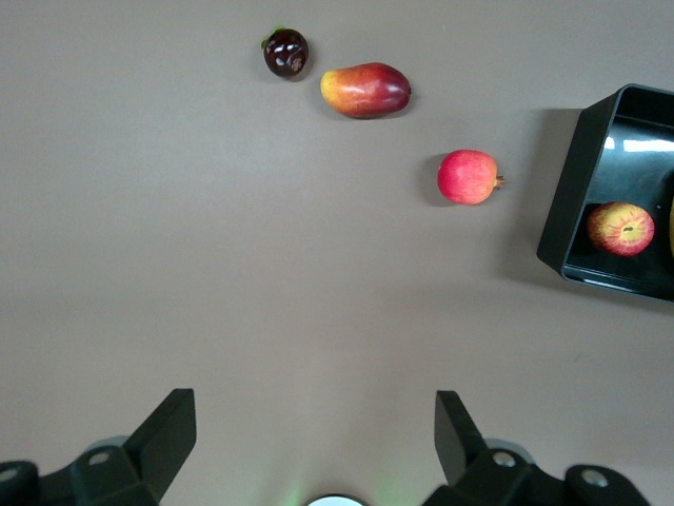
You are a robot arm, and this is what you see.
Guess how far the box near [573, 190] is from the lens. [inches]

21.1 in

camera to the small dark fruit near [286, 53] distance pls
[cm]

53.8 cm

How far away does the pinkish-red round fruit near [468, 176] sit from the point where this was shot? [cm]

52.9 cm

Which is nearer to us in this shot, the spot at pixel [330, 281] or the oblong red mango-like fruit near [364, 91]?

the oblong red mango-like fruit near [364, 91]

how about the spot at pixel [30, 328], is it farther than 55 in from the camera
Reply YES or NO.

NO

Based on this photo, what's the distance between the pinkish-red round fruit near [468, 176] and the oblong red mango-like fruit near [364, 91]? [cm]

17.5 cm

